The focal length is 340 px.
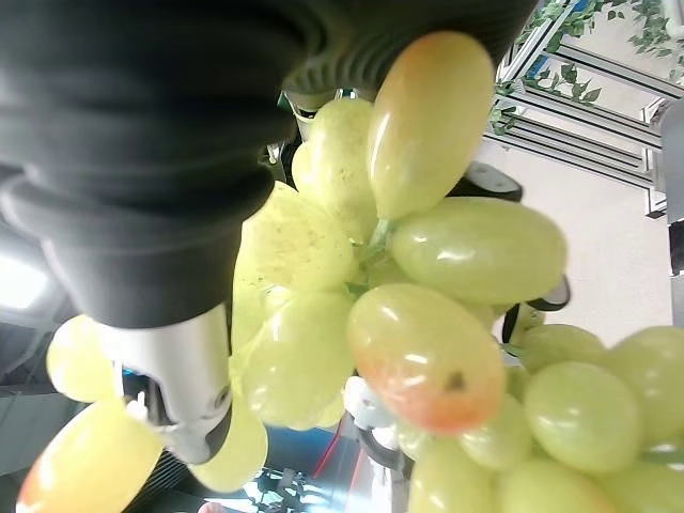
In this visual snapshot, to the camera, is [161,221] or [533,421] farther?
[533,421]

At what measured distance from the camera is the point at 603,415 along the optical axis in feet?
0.24

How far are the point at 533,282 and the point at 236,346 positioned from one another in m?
0.08

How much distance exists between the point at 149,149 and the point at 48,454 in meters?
0.10

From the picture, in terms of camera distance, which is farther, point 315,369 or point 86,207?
point 315,369

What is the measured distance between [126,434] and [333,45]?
0.11 m

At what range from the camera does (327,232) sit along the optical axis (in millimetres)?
91

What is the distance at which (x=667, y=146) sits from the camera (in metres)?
0.76

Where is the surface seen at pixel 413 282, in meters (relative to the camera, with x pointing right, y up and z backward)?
(0.022, -0.003, -0.087)

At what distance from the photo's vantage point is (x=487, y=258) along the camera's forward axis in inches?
2.94

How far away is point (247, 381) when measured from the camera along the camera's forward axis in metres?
0.09

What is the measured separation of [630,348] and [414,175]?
71mm

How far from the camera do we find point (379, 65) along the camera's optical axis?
0.231 feet

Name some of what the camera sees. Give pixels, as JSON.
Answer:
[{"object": "grapes", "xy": [428, 353]}]

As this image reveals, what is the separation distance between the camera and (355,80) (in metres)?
0.07

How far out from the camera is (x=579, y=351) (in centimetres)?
11.7

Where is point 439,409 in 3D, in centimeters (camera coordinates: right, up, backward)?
(2.3, -2.8, -6.8)
